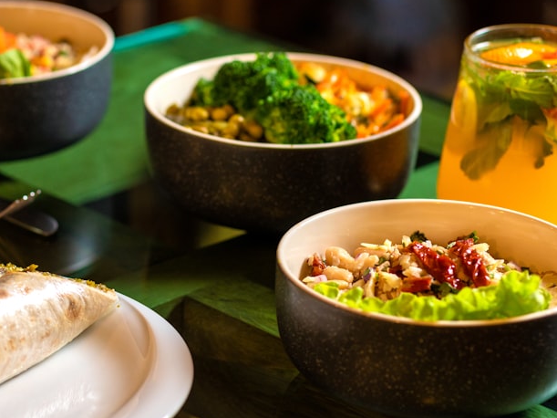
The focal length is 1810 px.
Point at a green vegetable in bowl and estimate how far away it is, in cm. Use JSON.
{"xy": [435, 281], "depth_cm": 88.1}
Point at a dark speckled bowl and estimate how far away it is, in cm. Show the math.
Location: (267, 165)
Edge pixels: (149, 157), (415, 157)
Apparent size = 415 - 149 = 266 px
Actual size ≈ 15.2 cm
Distance from the camera = focal length * actual size / apparent size = 1810 * 15.2 / 266 = 103.4 cm
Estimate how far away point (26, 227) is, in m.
1.08
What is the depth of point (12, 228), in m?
1.08
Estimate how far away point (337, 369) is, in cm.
84.9
